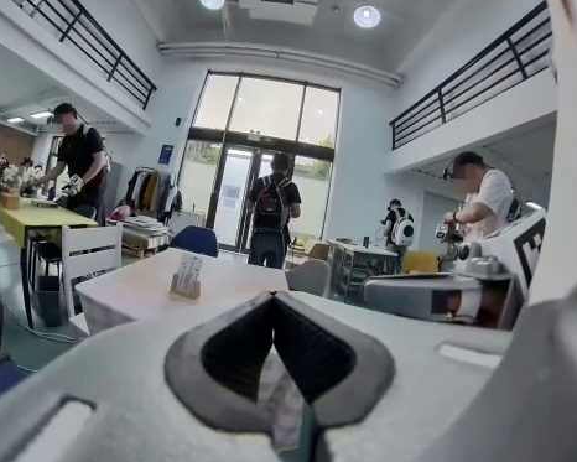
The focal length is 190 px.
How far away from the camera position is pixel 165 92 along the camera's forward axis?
3.285m

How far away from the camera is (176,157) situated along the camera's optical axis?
3514 mm

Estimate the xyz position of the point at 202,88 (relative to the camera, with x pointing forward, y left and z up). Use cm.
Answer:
(360.0, 215.9, 356.0)

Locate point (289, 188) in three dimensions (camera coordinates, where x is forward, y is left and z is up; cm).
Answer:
(175.0, -0.8, 40.1)

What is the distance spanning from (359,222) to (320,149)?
1.888 meters

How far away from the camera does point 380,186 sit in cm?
401.4

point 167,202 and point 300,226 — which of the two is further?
point 300,226

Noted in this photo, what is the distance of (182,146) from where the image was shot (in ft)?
11.949

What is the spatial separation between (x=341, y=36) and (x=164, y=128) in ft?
15.921

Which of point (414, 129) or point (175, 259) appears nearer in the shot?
point (175, 259)

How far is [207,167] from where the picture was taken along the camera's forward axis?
3.925m

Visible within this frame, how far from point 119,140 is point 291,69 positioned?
4.717 metres

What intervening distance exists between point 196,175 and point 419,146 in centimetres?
469.9

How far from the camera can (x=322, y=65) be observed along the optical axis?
10.841 ft

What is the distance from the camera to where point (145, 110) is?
10.682ft

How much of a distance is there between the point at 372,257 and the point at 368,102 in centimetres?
378.6

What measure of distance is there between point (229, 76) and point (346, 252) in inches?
196.96

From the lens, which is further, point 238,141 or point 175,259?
point 238,141

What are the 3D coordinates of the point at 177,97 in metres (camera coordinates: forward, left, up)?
(3.352, 2.670, 3.173)

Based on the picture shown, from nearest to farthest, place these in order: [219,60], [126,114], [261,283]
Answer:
1. [261,283]
2. [126,114]
3. [219,60]

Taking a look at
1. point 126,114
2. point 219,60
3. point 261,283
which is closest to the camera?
point 261,283

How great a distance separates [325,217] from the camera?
13.616ft

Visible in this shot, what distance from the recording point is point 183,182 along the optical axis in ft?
12.754
